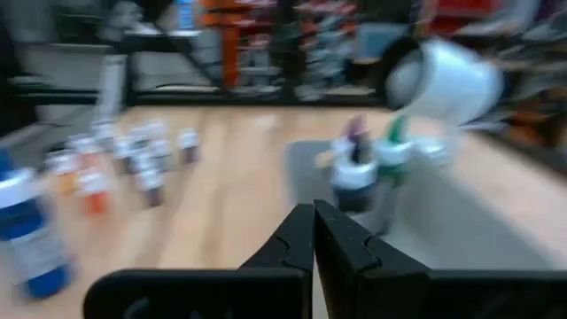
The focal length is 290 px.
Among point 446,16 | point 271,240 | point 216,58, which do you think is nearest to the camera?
point 271,240

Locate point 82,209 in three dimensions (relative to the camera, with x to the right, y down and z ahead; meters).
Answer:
(-0.222, 0.053, 0.313)

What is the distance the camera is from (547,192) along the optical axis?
14.82 inches

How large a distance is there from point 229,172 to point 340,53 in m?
1.996

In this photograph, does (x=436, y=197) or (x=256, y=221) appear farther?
(x=256, y=221)

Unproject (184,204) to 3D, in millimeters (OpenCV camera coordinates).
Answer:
(-115, 49, 328)

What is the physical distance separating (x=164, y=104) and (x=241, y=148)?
0.295 m

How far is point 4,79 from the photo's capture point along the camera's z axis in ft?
1.922

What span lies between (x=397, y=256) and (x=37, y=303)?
270 millimetres

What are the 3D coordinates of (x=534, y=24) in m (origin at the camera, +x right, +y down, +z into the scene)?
(2.940, -1.611, 3.366)

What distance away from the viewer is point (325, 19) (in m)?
2.058

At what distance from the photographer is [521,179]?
0.406 metres

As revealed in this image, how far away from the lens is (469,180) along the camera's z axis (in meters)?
0.402

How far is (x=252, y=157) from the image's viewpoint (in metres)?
0.440

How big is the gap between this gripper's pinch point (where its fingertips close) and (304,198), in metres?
0.214

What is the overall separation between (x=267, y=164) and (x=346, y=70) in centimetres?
201.3

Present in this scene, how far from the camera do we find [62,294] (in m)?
0.219

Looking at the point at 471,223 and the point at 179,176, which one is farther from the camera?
the point at 179,176

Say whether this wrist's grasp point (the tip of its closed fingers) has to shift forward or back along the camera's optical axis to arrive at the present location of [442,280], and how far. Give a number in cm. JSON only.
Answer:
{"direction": "back", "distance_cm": 7.4}

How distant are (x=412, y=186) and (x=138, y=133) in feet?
1.205

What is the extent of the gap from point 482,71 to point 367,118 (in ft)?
0.812

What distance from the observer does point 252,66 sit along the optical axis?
7.447 ft

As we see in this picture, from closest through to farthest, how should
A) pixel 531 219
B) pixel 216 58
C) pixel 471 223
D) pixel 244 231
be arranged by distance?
pixel 471 223, pixel 244 231, pixel 531 219, pixel 216 58

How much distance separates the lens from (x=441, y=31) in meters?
3.607

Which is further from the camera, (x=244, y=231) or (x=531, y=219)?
(x=531, y=219)

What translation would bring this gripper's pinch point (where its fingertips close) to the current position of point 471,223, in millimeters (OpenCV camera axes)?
(144, 33, 127)

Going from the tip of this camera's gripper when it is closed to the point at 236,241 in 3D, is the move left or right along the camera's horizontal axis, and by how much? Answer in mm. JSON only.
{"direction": "left", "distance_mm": 57}
